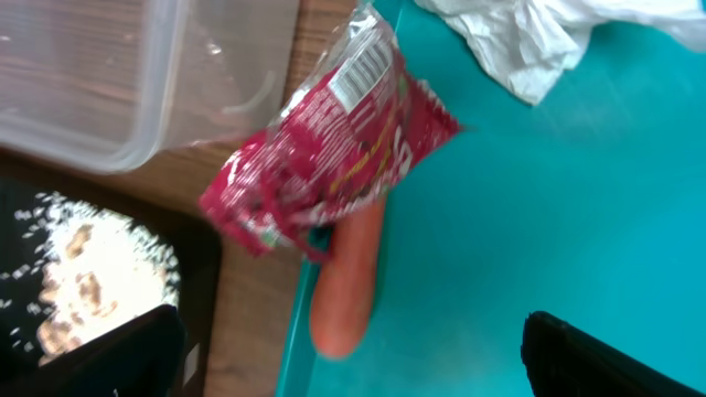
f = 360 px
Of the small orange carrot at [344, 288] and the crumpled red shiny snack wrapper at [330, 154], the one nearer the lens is the crumpled red shiny snack wrapper.
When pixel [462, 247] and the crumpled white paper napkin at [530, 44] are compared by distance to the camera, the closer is the crumpled white paper napkin at [530, 44].
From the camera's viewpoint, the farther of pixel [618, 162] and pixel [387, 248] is pixel [387, 248].
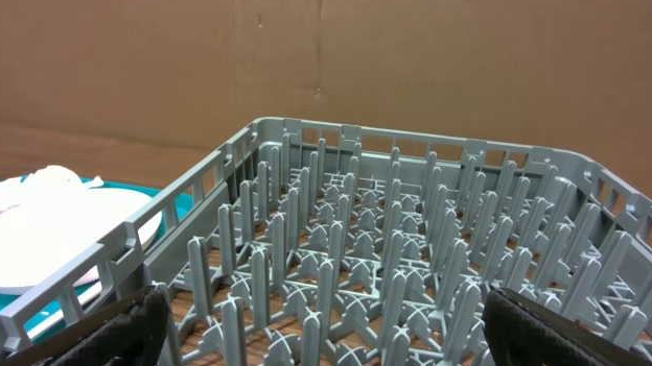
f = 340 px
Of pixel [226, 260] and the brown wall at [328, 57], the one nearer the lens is pixel [226, 260].
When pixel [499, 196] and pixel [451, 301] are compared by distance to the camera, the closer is pixel [451, 301].
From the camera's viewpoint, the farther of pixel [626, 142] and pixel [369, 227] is pixel [626, 142].
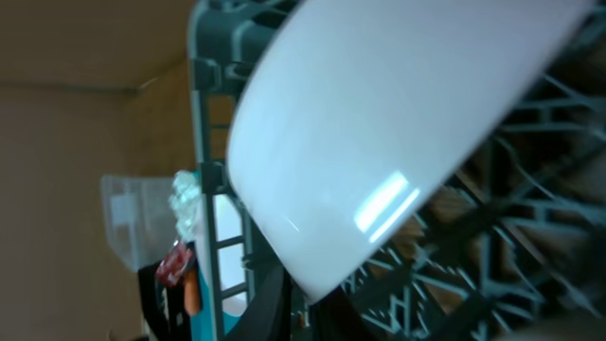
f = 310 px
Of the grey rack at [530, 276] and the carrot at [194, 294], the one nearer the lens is the grey rack.
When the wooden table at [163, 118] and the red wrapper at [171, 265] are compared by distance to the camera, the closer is the red wrapper.
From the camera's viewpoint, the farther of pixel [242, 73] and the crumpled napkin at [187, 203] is the crumpled napkin at [187, 203].
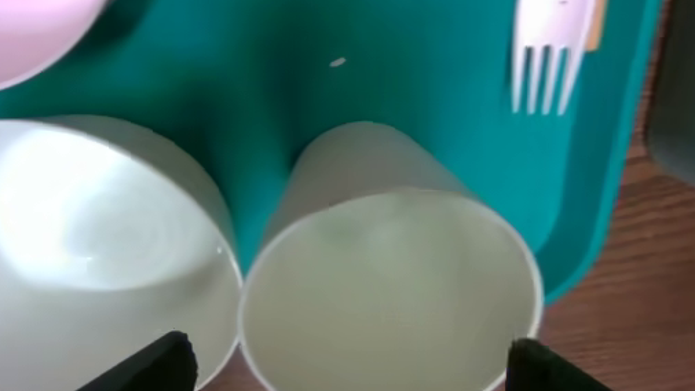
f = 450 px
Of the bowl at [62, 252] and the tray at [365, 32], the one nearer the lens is the tray.
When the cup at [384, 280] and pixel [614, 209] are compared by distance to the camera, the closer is the cup at [384, 280].
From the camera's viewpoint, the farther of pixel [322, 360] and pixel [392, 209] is pixel [392, 209].
